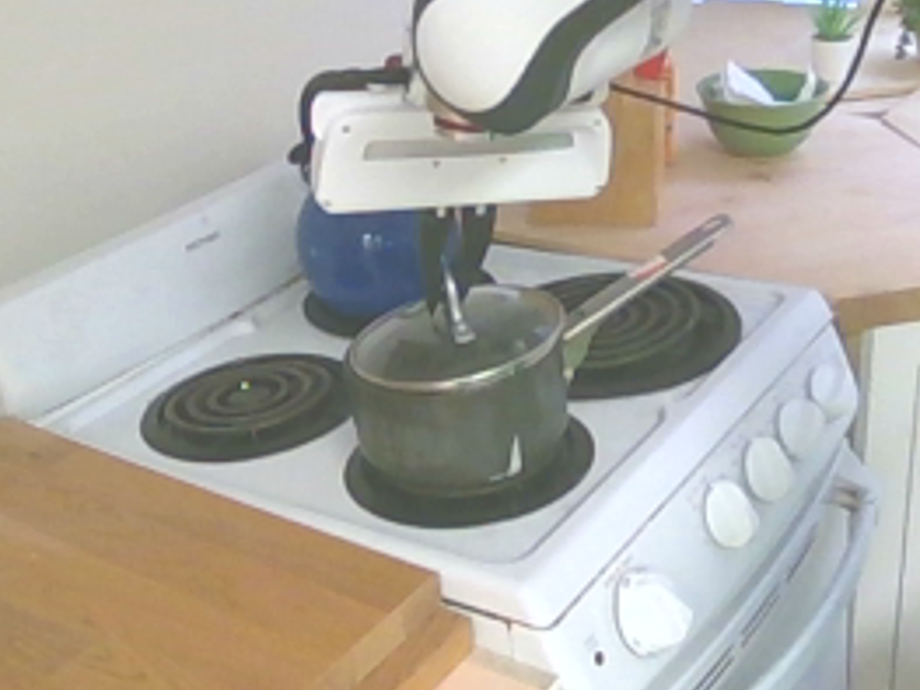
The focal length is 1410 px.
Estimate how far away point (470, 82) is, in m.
0.723
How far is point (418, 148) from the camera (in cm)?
90.6
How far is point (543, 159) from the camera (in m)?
0.929
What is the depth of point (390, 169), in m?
0.907
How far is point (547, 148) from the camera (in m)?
0.928
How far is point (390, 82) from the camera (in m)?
0.885
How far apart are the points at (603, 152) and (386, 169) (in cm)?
14.5
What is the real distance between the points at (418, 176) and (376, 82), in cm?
7.0
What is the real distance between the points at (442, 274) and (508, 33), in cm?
29.7
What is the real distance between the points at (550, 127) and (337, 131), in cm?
13.9
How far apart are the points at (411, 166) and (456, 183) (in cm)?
3.5
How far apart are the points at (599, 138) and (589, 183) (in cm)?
3.8
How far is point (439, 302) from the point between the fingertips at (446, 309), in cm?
2.0
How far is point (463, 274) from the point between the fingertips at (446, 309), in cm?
4.0
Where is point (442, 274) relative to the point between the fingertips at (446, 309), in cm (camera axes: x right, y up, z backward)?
-0.2, 2.5, 3.3
